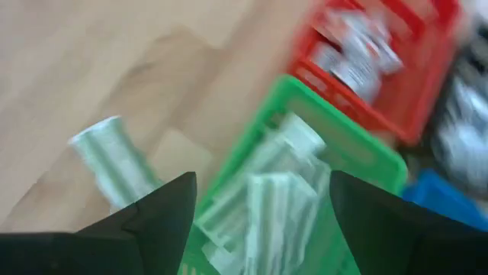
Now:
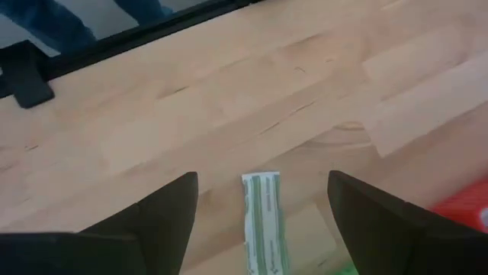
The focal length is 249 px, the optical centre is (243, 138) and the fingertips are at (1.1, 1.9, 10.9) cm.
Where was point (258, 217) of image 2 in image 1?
[114, 172]
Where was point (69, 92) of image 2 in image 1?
out of view
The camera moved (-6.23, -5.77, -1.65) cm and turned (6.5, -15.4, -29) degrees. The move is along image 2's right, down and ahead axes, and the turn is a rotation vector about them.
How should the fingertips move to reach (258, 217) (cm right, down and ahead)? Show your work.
Match in image 1: (114, 172)
Lens distortion: small
With the camera's turn undone = (114, 172) rotated by (-6.5, 15.4, 29) degrees = (180, 150)
Shift in x = 180 - 258 = -78 px
Pixels from centre = 180 - 243 = -63 px
Depth = (focal length * move right - pixels from centre * move ahead) / shift = (249 * (-6.23) - (-63) * (-1.65)) / (-78) = (-1551.27 - 103.95) / (-78) = -1655.22 / (-78) = 21.2 cm
Right of the camera = (x - centre x) * depth / focal length = (258 - 243) * 21.2 / 249 = 1.3 cm
Down from the camera = (y - centre y) * depth / focal length = (217 - 138) * 21.2 / 249 = 6.7 cm
Offset = (right, down, depth) - fingertips = (1.3, 6.7, 21.2) - (1.1, 1.9, 10.9) = (0.2, 4.8, 10.3) cm
Between the fingers? no
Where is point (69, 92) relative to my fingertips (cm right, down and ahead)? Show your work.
Match in image 1: out of view, so can't triangulate
Depth: about 21.7 cm
Right of the camera: about -15.3 cm
Down from the camera: about -4.1 cm
Offset = (right, down, depth) - fingertips = (-15.3, -4.1, 21.7) - (1.1, 1.9, 10.9) = (-16.4, -6.0, 10.8) cm
Between the fingers? no
